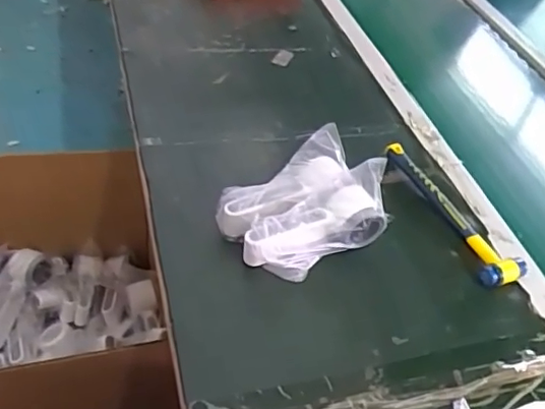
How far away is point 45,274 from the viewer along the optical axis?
969 millimetres

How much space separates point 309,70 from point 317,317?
49.3 centimetres

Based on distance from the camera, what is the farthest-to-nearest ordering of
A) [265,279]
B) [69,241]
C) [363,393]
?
[69,241] > [265,279] > [363,393]

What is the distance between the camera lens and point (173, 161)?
2.462 feet

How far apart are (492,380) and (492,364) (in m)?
0.02

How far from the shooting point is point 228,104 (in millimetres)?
861

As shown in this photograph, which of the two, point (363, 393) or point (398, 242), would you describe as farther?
point (398, 242)

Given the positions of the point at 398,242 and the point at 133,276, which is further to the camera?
the point at 133,276

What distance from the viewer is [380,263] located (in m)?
0.68

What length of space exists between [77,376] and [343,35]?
0.73 meters

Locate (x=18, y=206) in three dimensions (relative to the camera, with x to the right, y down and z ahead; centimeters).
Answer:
(-42.9, 0.3, 97.2)

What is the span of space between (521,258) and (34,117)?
179.9 centimetres

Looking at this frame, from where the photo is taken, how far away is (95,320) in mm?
1015

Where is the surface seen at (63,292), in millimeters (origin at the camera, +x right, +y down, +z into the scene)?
(-356, 150, 980)

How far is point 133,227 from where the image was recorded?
102.9 centimetres

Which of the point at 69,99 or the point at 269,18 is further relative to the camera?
the point at 69,99

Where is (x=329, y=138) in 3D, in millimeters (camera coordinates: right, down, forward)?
(69, -79, 693)

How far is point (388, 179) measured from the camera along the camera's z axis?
788mm

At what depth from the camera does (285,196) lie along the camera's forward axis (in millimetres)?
664

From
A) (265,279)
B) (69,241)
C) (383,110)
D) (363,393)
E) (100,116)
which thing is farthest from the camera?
(100,116)

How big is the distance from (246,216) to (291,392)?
19.8cm

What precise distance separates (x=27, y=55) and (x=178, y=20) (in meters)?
1.48

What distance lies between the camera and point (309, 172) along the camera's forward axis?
68.0 cm
